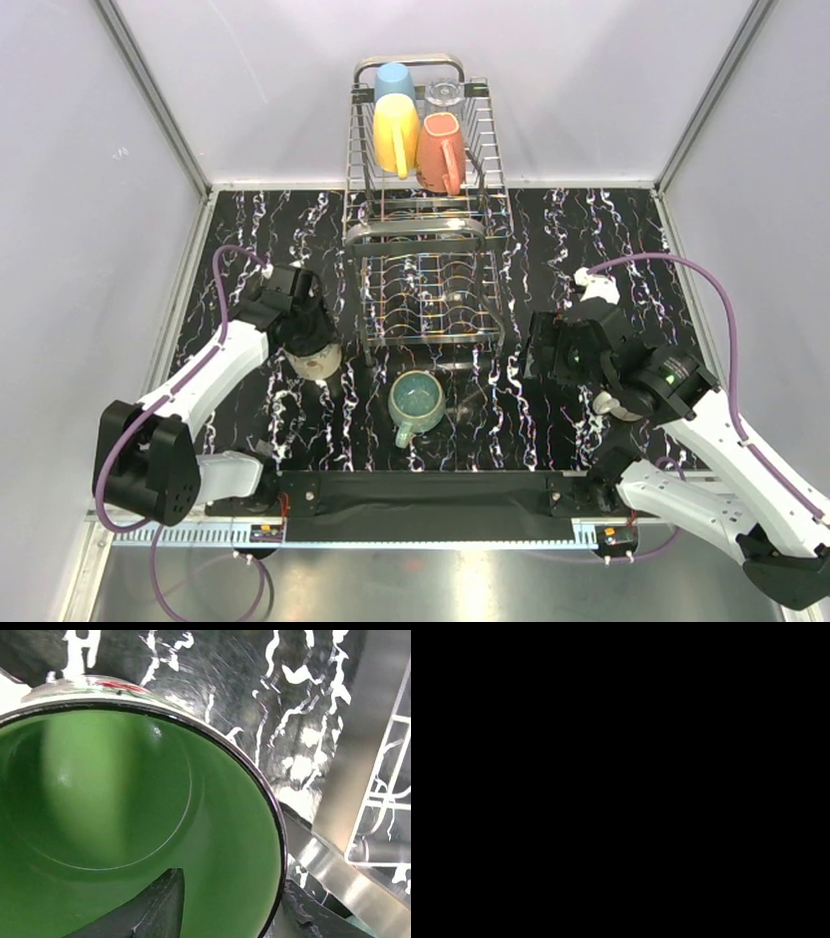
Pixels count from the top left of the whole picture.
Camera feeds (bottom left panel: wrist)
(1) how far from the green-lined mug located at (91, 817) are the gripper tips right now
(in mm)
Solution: About 80 mm.
